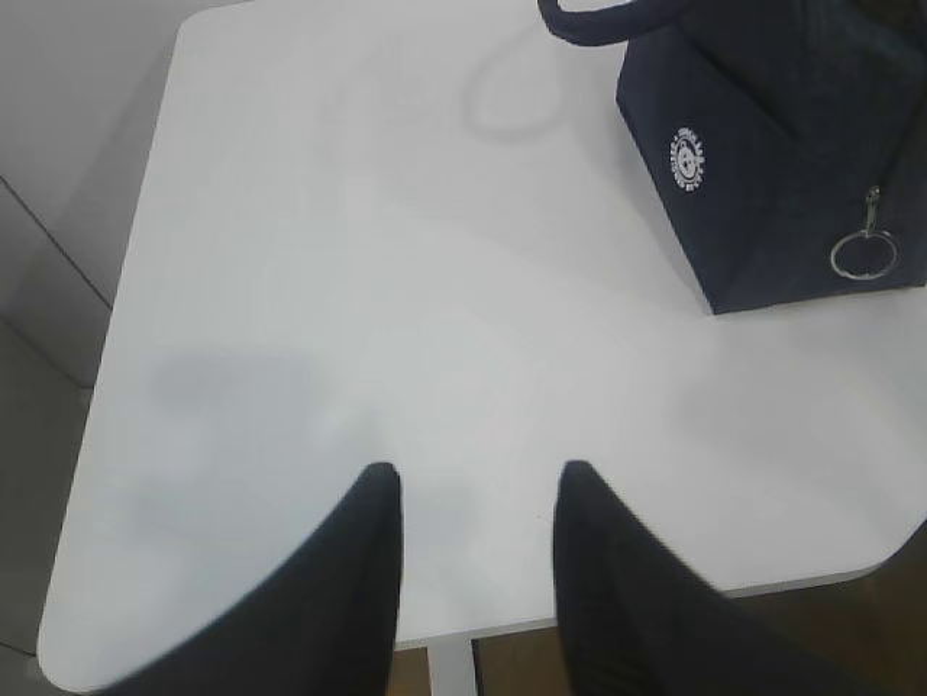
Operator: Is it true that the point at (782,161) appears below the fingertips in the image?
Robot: no
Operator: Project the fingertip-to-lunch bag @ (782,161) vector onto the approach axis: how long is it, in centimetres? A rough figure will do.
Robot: 21
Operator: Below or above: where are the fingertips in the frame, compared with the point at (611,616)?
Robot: above
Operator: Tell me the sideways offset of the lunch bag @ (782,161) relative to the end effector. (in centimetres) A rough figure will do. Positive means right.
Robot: +13
